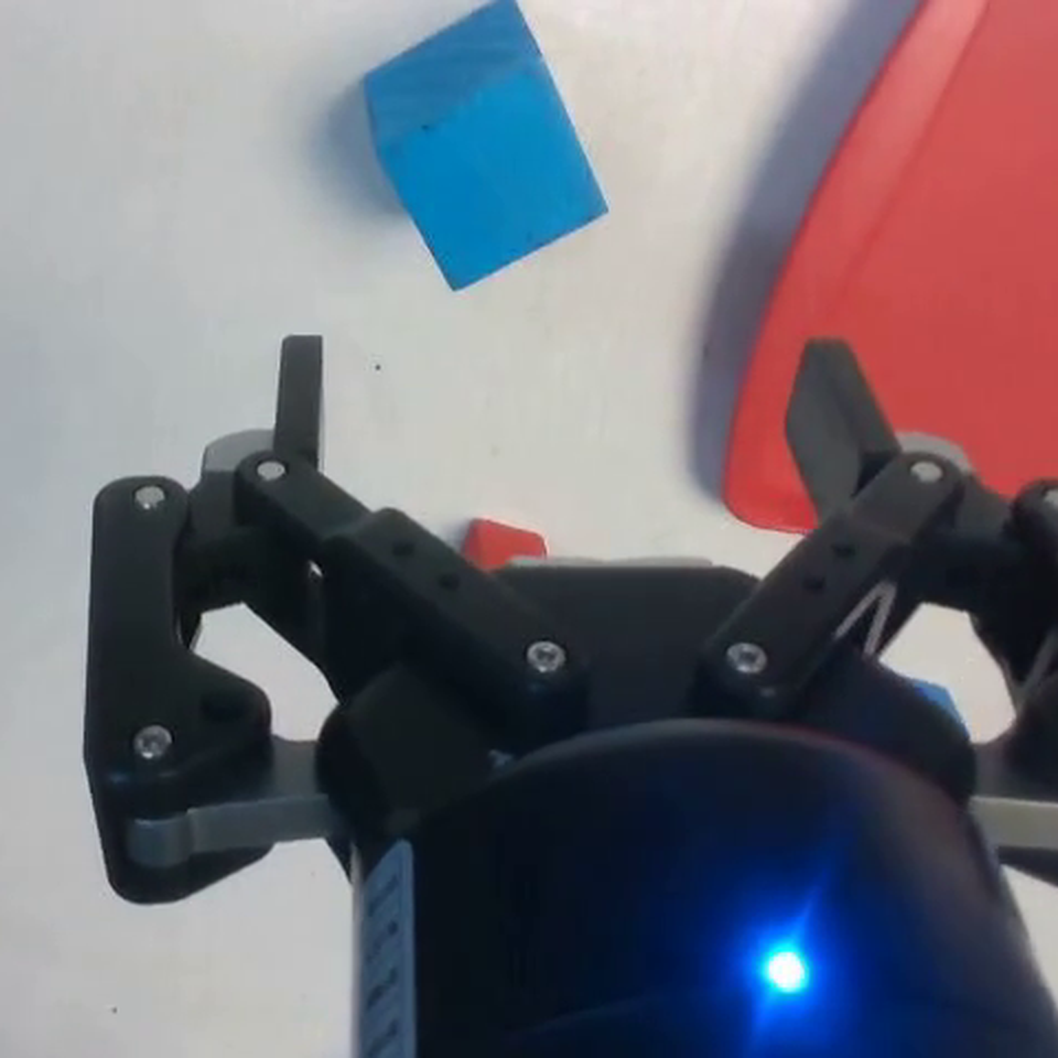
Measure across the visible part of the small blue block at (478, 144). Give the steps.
Physical size: about 6.8 cm
Edge pixels: (427, 40), (531, 249)
Apparent size = sqrt((531 - 427)^2 + (249 - 40)^2) = 233 px
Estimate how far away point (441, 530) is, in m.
0.505
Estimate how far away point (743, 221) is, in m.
0.433
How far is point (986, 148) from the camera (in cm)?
42.0
